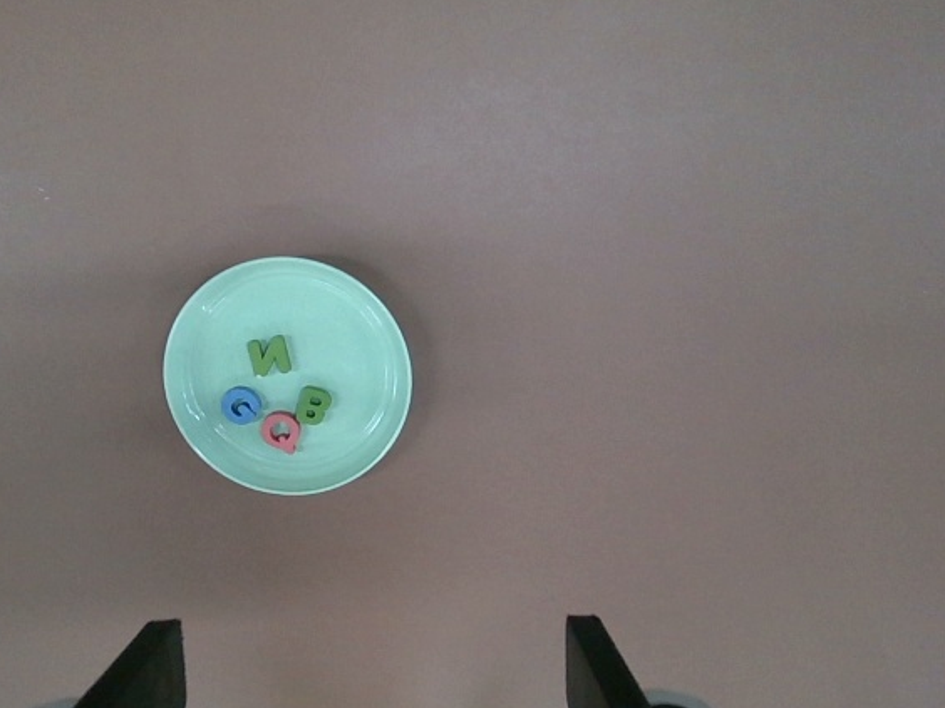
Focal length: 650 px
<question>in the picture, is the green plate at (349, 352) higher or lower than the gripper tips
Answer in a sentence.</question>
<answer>The green plate at (349, 352) is higher in the picture.</answer>
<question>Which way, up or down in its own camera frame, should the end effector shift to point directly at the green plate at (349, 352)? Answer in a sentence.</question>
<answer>The answer is up.</answer>
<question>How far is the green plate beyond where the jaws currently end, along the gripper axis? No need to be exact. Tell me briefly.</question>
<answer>About 38 cm along the axis.</answer>
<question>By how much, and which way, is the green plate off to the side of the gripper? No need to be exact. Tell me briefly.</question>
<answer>Best guess: 4 cm left.</answer>
